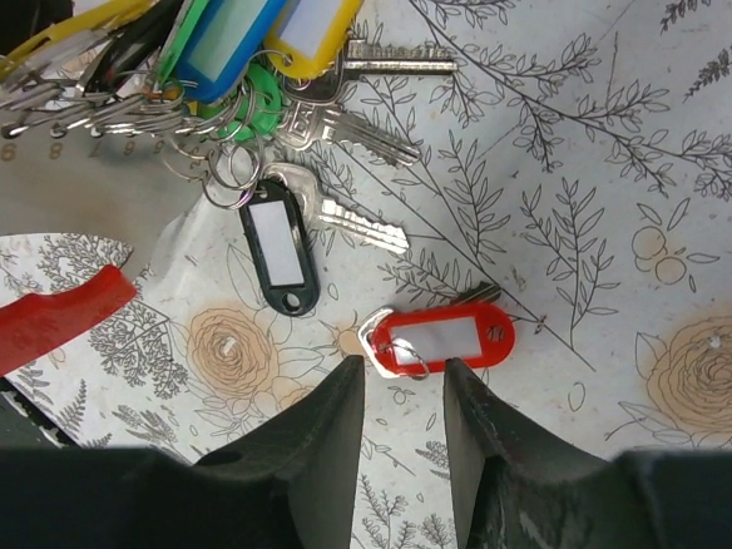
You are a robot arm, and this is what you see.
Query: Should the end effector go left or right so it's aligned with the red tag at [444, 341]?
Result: right
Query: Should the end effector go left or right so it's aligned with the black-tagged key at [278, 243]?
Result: left
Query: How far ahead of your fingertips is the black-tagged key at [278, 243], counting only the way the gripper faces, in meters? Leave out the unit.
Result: 0.042
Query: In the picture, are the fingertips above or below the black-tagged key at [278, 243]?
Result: below
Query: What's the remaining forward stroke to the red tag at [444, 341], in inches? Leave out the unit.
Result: 0.6
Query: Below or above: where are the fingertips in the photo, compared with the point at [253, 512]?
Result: above
